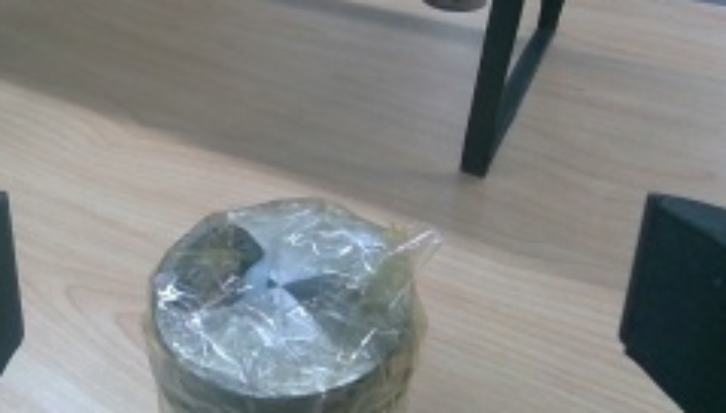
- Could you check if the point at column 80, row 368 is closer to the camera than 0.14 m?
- nope
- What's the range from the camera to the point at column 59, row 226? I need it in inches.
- approx. 13.0 in
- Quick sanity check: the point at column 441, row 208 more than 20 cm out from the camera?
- yep
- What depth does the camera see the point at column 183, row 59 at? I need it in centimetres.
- approx. 48.6 cm
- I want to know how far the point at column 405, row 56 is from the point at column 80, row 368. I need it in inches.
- approx. 13.2 in
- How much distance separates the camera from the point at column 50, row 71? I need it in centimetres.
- approx. 46.3 cm
